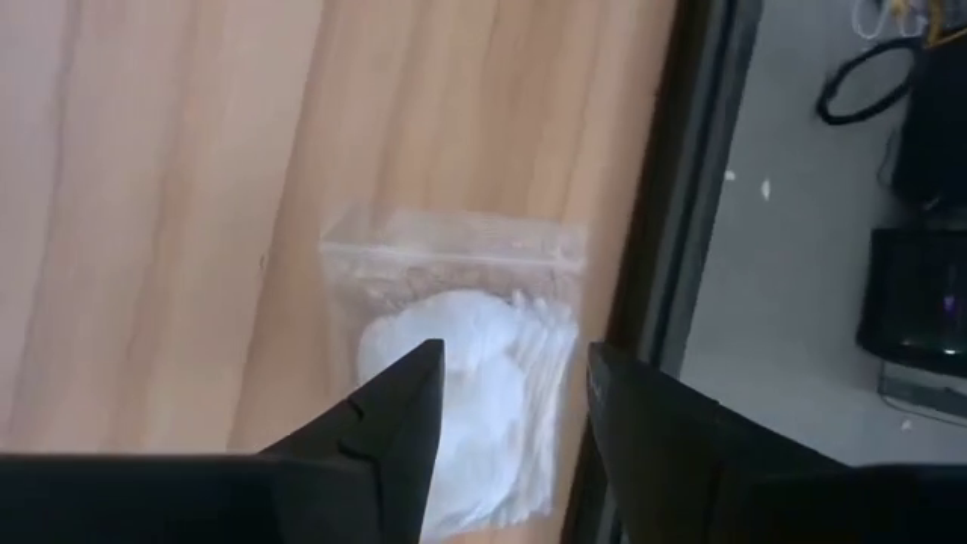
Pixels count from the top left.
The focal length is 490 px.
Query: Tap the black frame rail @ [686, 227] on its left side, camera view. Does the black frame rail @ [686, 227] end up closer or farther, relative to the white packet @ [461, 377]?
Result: Farther
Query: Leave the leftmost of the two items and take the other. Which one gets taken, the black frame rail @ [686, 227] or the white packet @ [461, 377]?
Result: The black frame rail
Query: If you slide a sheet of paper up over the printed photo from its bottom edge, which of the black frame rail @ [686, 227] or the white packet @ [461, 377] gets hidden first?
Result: The white packet
